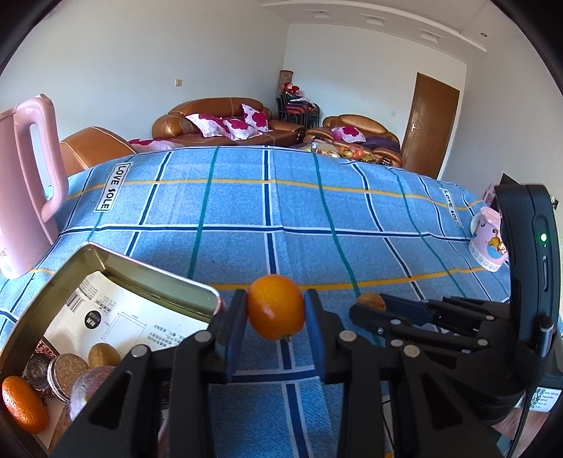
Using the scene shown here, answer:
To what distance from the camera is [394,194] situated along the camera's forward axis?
314 mm

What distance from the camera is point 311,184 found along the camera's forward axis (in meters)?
0.295

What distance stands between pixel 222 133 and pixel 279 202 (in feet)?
6.608

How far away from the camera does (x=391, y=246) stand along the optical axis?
249mm

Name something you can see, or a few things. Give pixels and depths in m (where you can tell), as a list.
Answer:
- small brown fruit [104,355]
- open tin box [106,268]: 0.161 m
- tabletop [246,211]: 0.253 m
- pink lidded cup [487,243]
- pink jug [21,197]
- orange [275,307]: 0.110 m

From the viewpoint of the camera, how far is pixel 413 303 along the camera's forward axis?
0.466 feet

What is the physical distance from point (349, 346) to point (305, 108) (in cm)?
387.3

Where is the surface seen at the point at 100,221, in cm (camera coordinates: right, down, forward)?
(-23.5, -2.6, 21.9)

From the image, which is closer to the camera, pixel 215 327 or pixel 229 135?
pixel 215 327

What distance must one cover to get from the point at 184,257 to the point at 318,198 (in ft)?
0.607

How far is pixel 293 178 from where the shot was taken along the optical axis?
294mm

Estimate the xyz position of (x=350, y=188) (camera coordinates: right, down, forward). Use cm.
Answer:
(11.3, -7.9, 30.4)

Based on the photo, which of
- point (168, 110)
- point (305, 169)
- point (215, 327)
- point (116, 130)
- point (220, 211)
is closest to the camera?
point (215, 327)

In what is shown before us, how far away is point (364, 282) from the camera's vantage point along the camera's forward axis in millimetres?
202

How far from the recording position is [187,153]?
0.296m

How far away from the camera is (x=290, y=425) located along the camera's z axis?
97 mm

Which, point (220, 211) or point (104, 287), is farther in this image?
point (220, 211)

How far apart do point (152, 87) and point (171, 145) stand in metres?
1.296
